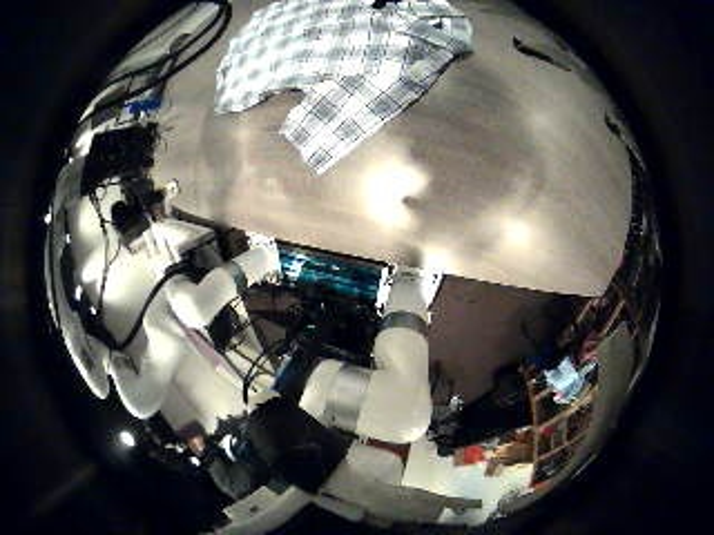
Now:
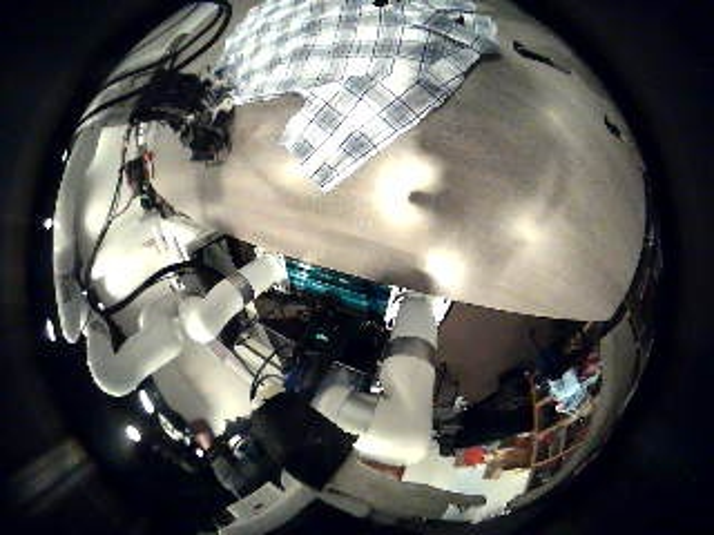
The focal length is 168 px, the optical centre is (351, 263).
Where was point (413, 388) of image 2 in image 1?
[408, 360]
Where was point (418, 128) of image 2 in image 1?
[401, 117]
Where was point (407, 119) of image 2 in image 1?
[391, 109]
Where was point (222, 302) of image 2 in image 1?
[215, 287]
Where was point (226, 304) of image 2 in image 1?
[219, 289]
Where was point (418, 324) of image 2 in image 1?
[409, 300]
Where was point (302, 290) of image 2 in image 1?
[294, 281]
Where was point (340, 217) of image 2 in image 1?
[333, 197]
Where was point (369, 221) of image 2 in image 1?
[359, 204]
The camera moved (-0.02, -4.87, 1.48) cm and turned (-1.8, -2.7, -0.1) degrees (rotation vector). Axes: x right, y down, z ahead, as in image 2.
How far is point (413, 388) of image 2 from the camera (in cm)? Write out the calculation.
Same point in image 1: (408, 360)
Lens distortion: too large to triangulate
Estimated depth ≈ 19.4 cm
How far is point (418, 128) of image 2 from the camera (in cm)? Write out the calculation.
Same point in image 1: (401, 117)
Lens distortion: too large to triangulate
Estimated depth ≈ 16.0 cm
